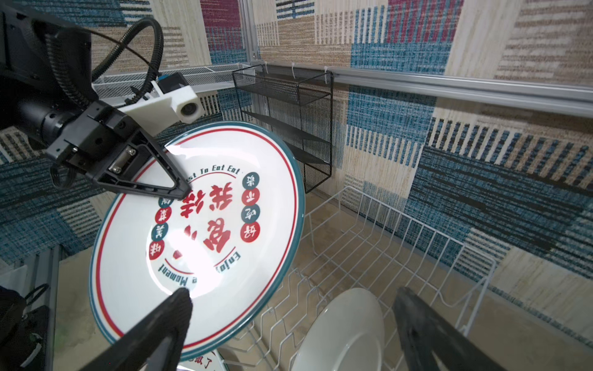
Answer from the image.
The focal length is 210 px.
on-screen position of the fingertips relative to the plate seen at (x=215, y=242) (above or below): Below.
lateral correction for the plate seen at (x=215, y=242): Left.
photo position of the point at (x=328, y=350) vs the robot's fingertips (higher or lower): Lower.
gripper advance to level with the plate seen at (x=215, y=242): 3.3 in.
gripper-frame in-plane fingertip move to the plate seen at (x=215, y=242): Left by 2.7 in and down by 1.6 in.
